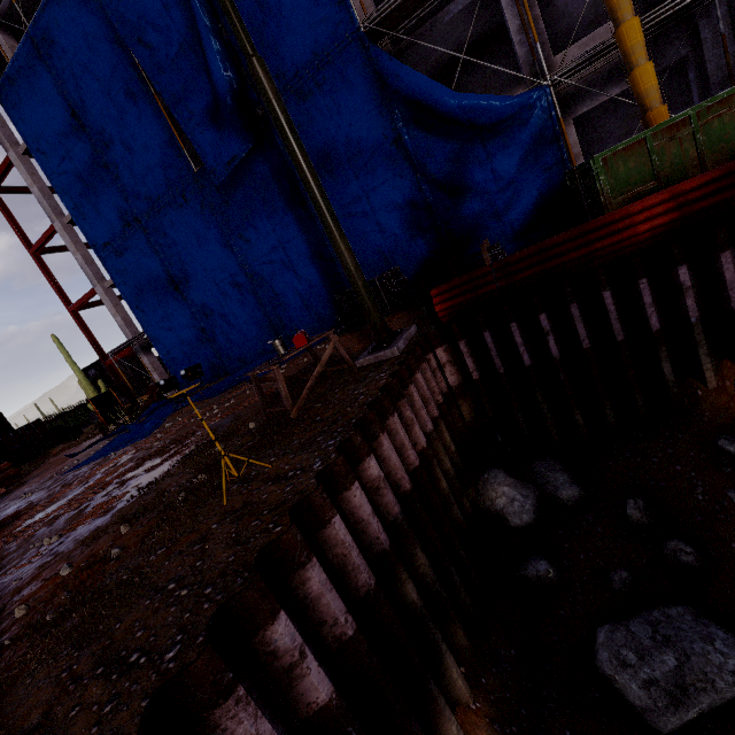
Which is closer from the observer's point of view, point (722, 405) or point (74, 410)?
point (722, 405)

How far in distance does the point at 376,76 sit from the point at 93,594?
13729mm

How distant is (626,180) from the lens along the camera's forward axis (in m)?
7.82

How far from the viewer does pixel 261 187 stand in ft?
45.6

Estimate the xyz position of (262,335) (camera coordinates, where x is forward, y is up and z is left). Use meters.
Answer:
(16.69, 1.43, 4.77)

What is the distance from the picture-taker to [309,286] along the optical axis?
1484 cm

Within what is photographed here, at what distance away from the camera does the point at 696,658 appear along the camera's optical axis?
4105 millimetres

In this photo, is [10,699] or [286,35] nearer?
[10,699]

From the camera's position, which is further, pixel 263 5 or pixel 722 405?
pixel 263 5

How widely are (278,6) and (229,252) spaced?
8.16 metres

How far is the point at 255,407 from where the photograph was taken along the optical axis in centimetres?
845

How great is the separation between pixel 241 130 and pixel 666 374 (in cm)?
1434

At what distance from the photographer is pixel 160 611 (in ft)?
9.38

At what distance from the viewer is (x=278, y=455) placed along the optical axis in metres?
4.91

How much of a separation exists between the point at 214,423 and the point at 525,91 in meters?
12.1

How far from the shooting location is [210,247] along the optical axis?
51.8 ft

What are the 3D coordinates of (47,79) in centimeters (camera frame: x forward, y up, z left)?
(1538, 1204, 1339)

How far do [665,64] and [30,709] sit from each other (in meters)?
17.0

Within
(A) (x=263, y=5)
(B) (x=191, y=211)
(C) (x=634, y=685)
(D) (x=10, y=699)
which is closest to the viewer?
(D) (x=10, y=699)

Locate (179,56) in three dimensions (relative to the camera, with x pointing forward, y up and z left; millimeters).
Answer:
(12781, 10804, 6530)

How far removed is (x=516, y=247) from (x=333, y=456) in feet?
33.2

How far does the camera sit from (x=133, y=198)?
638 inches

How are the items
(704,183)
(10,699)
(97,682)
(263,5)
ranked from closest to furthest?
(97,682) → (10,699) → (704,183) → (263,5)
